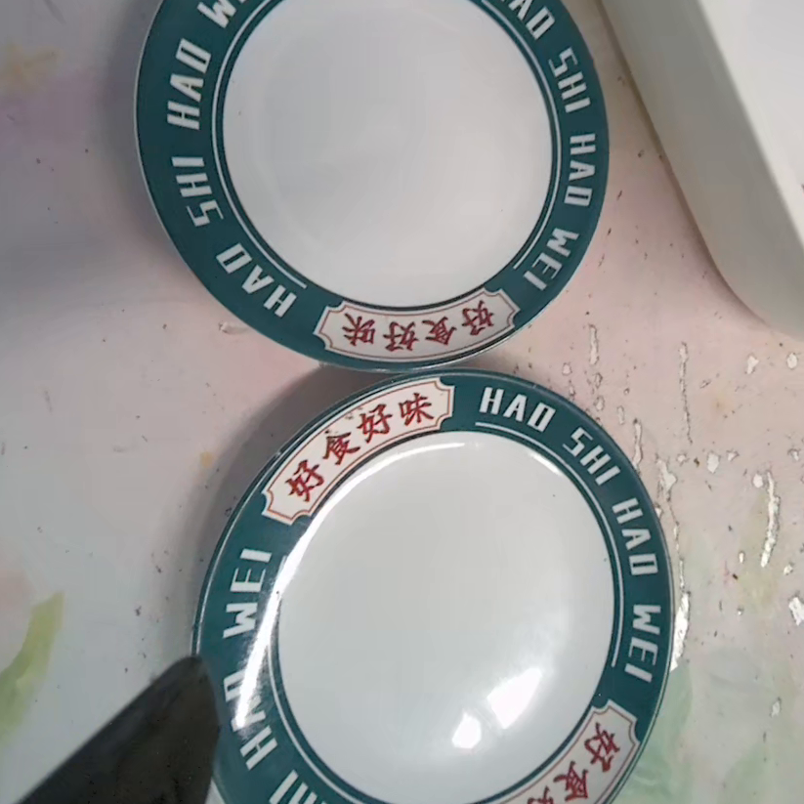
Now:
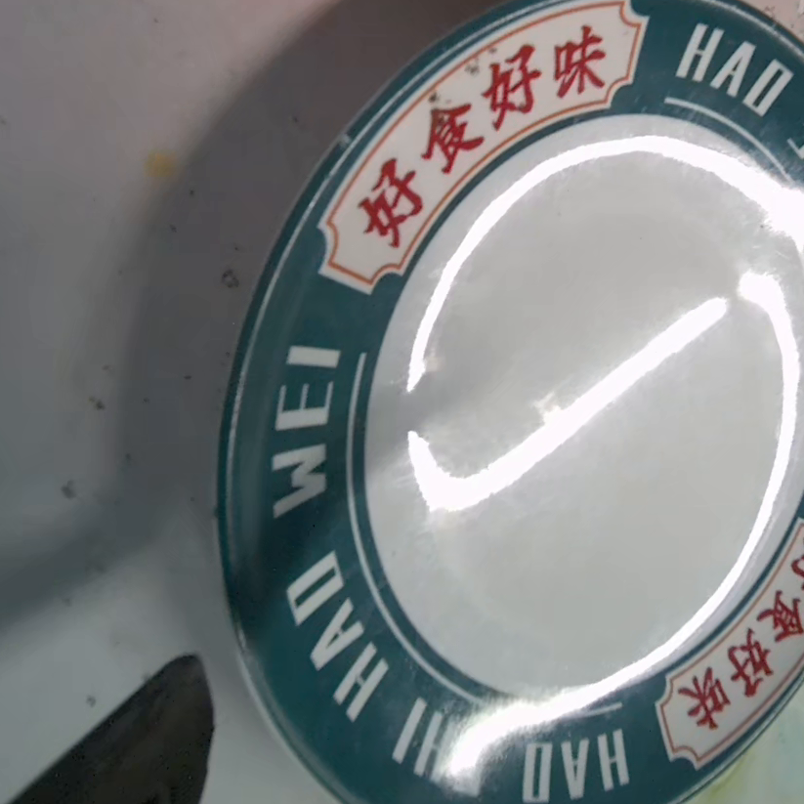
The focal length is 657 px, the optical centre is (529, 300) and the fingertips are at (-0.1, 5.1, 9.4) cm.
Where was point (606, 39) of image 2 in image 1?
[430, 397]
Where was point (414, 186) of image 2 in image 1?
[318, 471]
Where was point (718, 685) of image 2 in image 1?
out of view
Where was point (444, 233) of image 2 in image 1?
[336, 494]
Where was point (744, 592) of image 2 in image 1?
[545, 758]
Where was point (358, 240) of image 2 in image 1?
[284, 498]
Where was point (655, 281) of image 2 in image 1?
[476, 526]
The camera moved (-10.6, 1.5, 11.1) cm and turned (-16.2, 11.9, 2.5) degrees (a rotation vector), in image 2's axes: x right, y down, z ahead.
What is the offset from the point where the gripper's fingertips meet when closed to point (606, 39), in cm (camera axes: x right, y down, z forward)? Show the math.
In image 1: (430, 397)
Lens distortion: small
Corrected for the turn = (430, 397) rotated by (16.2, -11.9, -2.5) degrees = (284, 217)
Shift in x = 284 - 606 = -322 px
Pixels from centre = 284 - 529 = -245 px
Depth = (focal length × move right - pixels from centre × move ahead) / shift = (657 × (-10.6) - (-245) × 11.1) / (-322) = (-6964.2 - (-2719.5)) / (-322) = -4244.7 / (-322) = 13.2 cm
Right of the camera ≈ 1.6 cm
Down from the camera ≈ -4.9 cm
From the fingertips = (right, down, depth) - fingertips = (1.6, -4.9, 13.2) - (-0.1, 5.1, 9.4) = (1.7, -10.0, 3.8) cm
Would closing now pinch that exact spot? no
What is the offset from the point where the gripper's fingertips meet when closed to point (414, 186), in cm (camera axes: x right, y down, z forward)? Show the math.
In image 1: (318, 471)
Lens distortion: small
Corrected for the turn = (318, 471) rotated by (16.2, -11.9, -2.5) degrees = (169, 300)
Shift in x = 169 - 414 = -245 px
Pixels from centre = 169 - 529 = -360 px
Depth = (focal length × move right - pixels from centre × move ahead) / shift = (657 × (-10.6) - (-360) × 11.1) / (-245) = (-6964.2 - (-3996)) / (-245) = -2968.2 / (-245) = 12.1 cm
Right of the camera = (x - centre x) × depth / focal length = (414 - 529) × 12.1 / 657 = -2.1 cm
Down from the camera = (y - centre y) × depth / focal length = (186 - 300) × 12.1 / 657 = -2.1 cm
From the fingertips = (right, down, depth) - fingertips = (-2.1, -2.1, 12.1) - (-0.1, 5.1, 9.4) = (-2.0, -7.2, 2.7) cm
Would closing now pinch that exact spot? no
